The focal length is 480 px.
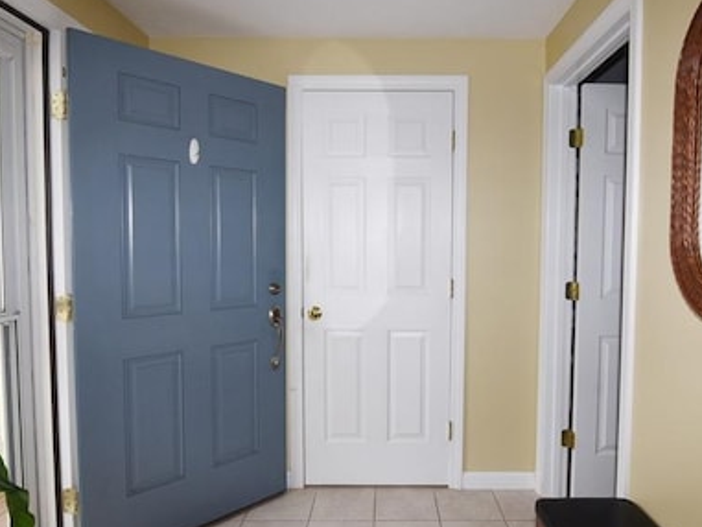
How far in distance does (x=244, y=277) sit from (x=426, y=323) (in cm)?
95

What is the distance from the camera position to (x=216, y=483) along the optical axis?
7.36ft

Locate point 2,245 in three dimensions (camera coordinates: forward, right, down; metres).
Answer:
(1.79, -1.22, -0.06)

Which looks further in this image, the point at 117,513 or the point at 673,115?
the point at 117,513

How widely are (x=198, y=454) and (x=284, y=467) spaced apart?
51 centimetres

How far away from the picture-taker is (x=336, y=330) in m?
2.52

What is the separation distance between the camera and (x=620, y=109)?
2178 millimetres

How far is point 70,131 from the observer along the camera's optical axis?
1833mm

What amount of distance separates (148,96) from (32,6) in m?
0.44

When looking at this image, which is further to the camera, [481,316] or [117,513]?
[481,316]

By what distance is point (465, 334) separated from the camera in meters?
2.46

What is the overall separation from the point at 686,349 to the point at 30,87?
231 centimetres

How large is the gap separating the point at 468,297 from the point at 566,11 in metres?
1.40

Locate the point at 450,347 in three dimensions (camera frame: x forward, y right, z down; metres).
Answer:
(2.48, 0.53, 0.44)

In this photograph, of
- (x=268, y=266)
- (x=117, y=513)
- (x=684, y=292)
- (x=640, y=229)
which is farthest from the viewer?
(x=268, y=266)

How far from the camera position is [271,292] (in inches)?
94.2

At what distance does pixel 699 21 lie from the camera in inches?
44.0

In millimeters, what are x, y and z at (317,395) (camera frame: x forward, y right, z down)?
(2546, -165, 698)

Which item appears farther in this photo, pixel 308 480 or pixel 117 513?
pixel 308 480

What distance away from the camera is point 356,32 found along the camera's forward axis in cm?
238

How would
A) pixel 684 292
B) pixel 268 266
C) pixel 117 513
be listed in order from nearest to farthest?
pixel 684 292 < pixel 117 513 < pixel 268 266

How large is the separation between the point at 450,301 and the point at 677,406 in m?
1.32

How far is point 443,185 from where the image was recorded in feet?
8.01
